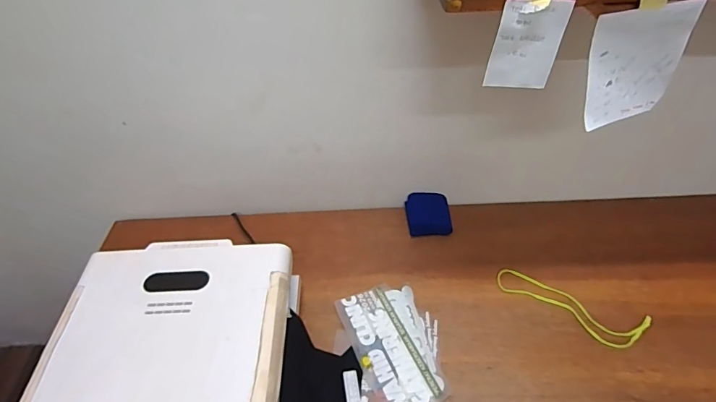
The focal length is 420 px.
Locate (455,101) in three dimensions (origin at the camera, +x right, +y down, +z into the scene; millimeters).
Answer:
(238, -242, 1019)

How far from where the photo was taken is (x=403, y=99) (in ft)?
3.40

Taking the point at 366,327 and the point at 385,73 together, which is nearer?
the point at 366,327

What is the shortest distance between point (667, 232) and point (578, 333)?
0.41 metres

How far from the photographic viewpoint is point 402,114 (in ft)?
3.46

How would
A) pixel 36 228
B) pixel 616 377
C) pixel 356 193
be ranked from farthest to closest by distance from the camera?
pixel 36 228 > pixel 356 193 > pixel 616 377

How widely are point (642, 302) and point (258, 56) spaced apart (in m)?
1.01

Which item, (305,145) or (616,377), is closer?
(616,377)

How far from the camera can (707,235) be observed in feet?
3.37

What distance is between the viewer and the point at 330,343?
871 millimetres

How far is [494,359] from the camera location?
0.85 meters

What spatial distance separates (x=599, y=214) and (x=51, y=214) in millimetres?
1800

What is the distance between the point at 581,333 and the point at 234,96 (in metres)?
0.93

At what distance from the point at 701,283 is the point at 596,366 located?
1.166 ft

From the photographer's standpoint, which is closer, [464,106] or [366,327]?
[366,327]

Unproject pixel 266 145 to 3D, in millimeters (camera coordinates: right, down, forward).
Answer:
(-239, -144, 1093)

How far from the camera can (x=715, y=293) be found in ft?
3.03

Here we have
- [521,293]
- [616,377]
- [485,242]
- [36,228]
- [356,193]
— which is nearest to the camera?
[616,377]

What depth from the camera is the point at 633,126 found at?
102.7 cm

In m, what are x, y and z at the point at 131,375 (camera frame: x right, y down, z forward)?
(-0.368, 0.284, 0.682)

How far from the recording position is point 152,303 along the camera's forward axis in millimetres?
769

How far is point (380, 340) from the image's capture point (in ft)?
2.89

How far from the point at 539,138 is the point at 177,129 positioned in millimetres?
895
